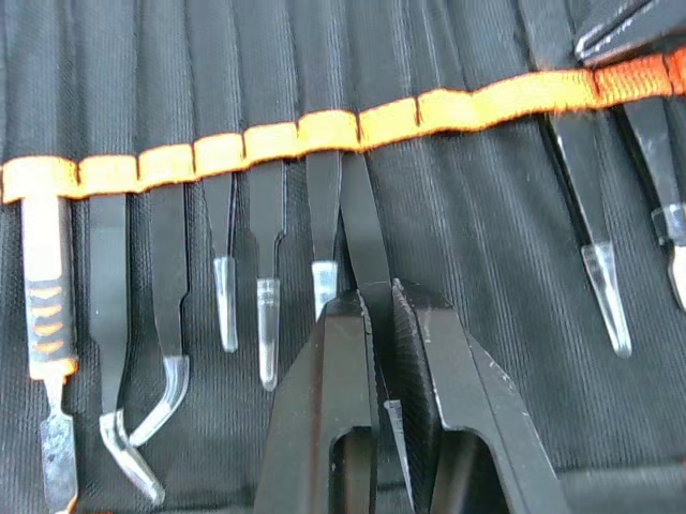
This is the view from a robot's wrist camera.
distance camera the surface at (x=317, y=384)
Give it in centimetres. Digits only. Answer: 6.6
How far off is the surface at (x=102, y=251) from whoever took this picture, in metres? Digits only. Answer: 0.106
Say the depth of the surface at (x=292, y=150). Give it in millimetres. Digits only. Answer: 106
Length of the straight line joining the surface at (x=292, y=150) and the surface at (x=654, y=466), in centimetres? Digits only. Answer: 10.7
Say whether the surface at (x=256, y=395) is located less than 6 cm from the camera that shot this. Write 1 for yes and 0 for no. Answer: 0
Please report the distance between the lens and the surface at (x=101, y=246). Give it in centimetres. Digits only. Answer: 10.6
